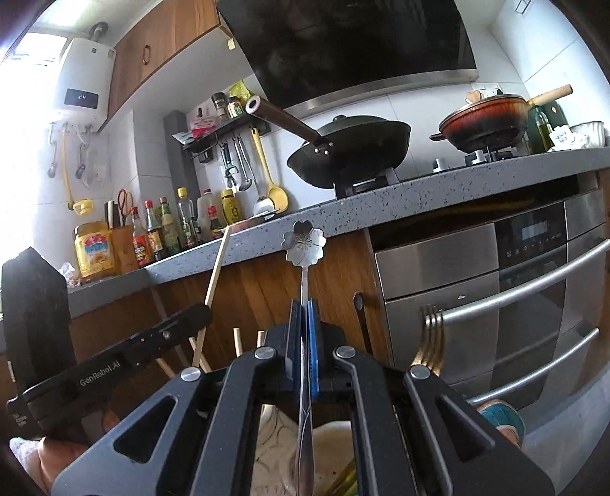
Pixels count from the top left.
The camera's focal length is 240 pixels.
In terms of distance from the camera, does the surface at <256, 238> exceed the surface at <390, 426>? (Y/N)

Y

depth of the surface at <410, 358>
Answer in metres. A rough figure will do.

roughly 0.33 m

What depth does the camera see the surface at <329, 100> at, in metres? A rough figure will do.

roughly 0.76 m

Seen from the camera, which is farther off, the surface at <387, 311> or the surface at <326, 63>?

the surface at <326, 63>

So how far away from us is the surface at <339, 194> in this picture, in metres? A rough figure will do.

roughly 0.55 m

